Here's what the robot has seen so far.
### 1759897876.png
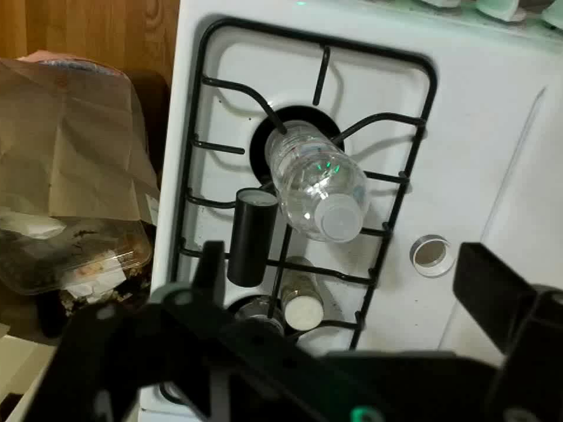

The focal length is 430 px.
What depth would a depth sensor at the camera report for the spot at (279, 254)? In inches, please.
19.5 inches or so.

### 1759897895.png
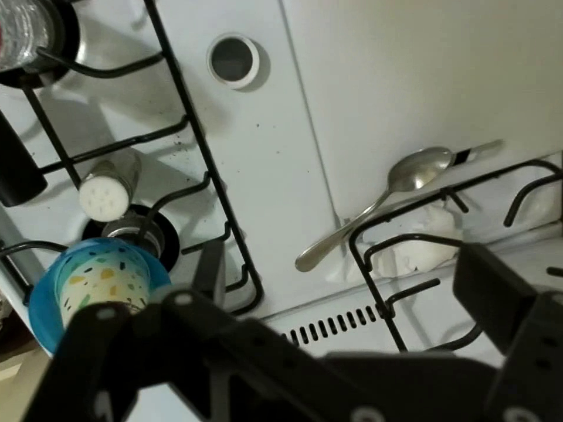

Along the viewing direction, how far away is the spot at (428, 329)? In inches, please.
Roughly 19.4 inches.

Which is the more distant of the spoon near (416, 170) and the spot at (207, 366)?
The spoon near (416, 170) is further.

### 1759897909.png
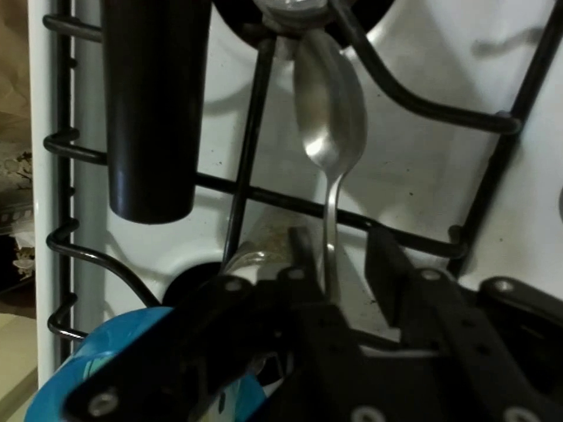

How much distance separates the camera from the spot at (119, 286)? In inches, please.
That's 11.8 inches.

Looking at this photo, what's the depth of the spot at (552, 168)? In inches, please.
It's roughly 7.9 inches from the lens.

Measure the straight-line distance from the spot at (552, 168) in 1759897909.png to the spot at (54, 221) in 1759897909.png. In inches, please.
My estimate is 10.6 inches.

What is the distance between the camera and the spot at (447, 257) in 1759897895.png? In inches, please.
18.5 inches, roughly.

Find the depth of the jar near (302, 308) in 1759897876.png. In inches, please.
That's 16.9 inches.

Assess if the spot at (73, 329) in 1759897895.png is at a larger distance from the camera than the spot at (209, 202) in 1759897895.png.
nope

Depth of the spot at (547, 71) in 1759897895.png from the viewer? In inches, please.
The depth is 16.5 inches.

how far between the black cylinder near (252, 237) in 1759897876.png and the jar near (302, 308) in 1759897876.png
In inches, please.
About 3.6 inches, straight-line.

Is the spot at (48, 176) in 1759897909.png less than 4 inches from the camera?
nope

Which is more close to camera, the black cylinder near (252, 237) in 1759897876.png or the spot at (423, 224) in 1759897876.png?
The black cylinder near (252, 237) in 1759897876.png is the nearer one.

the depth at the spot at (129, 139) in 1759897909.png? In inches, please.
That's 6.7 inches.

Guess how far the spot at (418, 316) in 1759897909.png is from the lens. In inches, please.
Estimated at 4.7 inches.

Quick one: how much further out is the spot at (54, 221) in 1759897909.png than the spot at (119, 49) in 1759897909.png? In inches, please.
It's 4.2 inches deeper.

